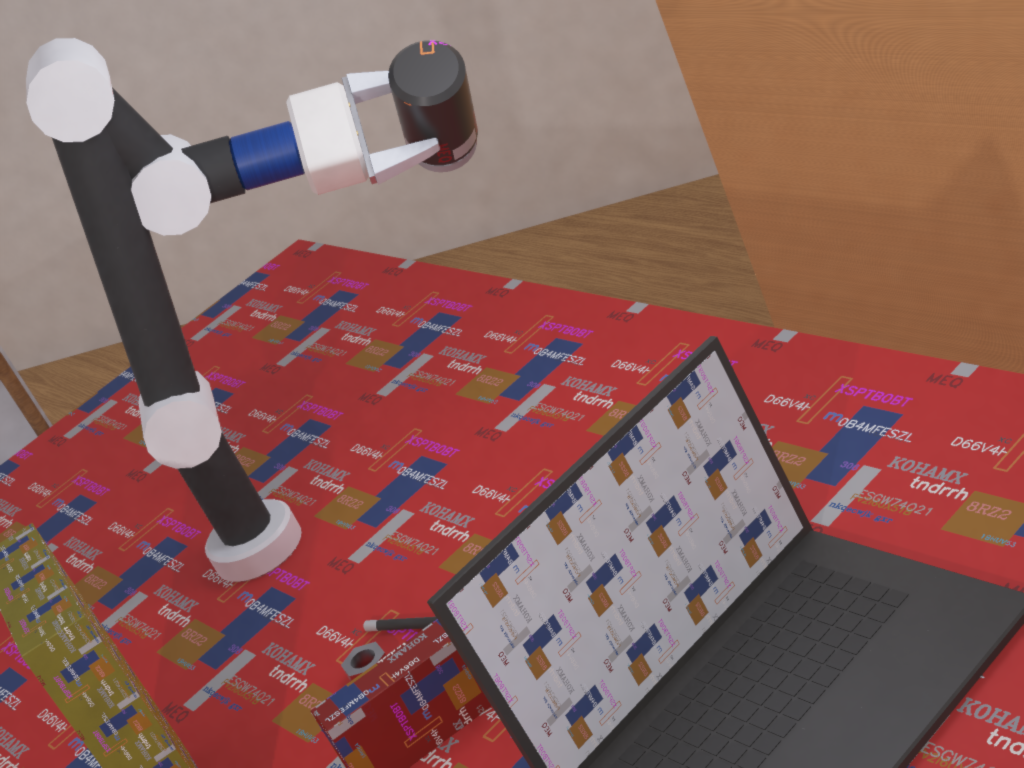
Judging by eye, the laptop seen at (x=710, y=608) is 1.4 metres from the camera.
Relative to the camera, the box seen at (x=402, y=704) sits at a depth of 1.4 metres.
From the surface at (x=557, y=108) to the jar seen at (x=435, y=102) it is 2.7 metres.
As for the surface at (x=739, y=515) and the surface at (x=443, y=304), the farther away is the surface at (x=443, y=304).
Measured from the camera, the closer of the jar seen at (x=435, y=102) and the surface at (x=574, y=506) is the surface at (x=574, y=506).
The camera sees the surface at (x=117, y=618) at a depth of 1.8 metres.
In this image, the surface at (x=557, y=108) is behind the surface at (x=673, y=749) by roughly 2.9 metres.
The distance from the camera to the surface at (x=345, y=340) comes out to 2.1 metres.
